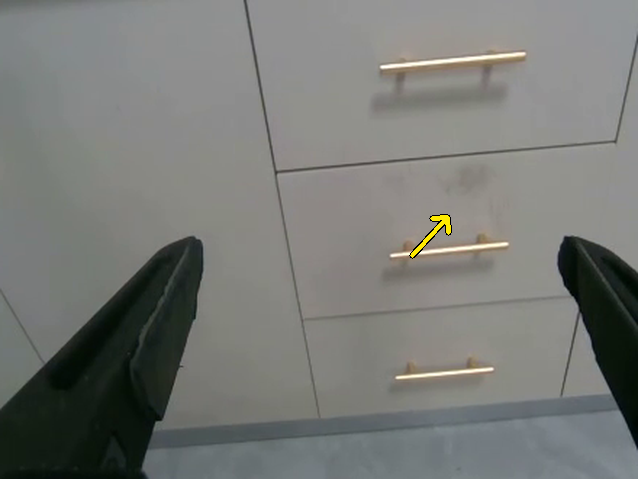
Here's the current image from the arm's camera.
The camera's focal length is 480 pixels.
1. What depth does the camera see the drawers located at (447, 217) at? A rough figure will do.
0.61 metres.
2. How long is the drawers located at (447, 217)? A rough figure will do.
0.42 metres.
